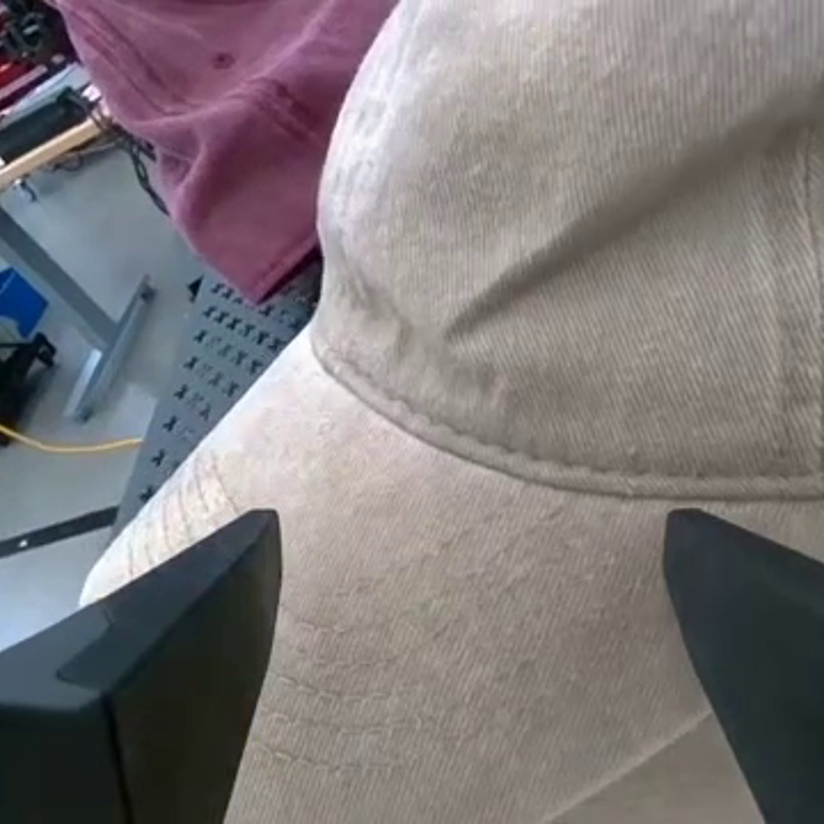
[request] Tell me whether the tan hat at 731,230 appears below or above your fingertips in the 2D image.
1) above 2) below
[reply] 1)
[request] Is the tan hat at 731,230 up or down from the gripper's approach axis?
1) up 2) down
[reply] 1)
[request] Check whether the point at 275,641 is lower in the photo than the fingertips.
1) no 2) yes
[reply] 2)
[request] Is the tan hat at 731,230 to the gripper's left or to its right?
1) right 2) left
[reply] 1)
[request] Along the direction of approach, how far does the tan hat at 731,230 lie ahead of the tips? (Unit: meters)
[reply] 0.020 m
